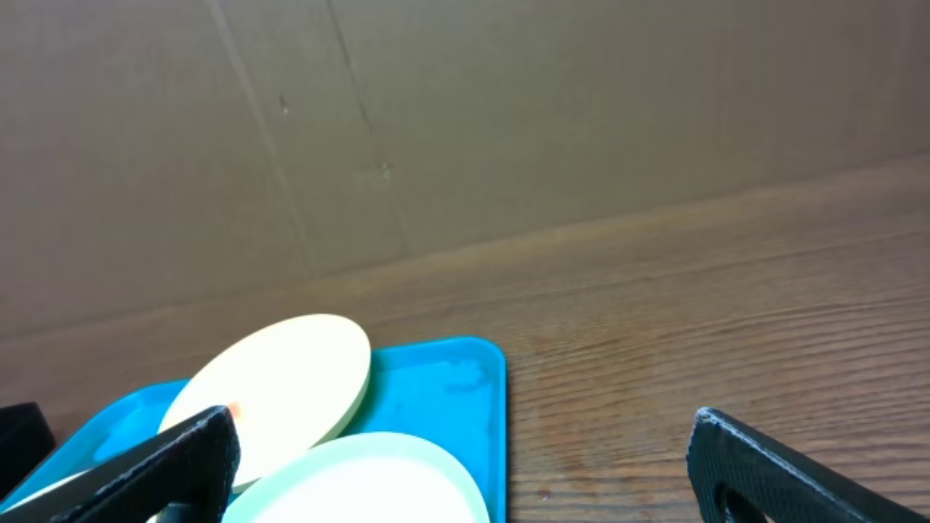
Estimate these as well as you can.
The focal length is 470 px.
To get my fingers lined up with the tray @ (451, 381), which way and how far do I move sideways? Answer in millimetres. Left by 10 millimeters
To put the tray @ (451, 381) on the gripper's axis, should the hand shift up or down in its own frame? Down
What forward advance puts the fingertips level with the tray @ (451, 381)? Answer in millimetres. 242 millimeters
